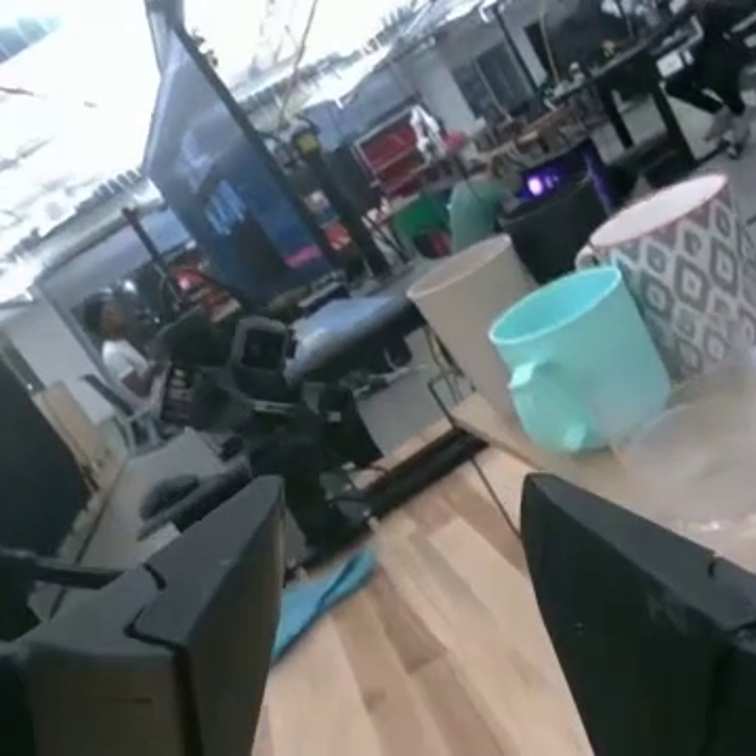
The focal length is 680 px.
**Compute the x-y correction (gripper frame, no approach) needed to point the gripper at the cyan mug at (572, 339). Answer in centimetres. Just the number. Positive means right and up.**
(12.0, -5.6)

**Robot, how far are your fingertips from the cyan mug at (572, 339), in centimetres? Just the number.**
30.1

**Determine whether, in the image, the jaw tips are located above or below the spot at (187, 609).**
above

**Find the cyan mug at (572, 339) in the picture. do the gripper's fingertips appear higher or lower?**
lower

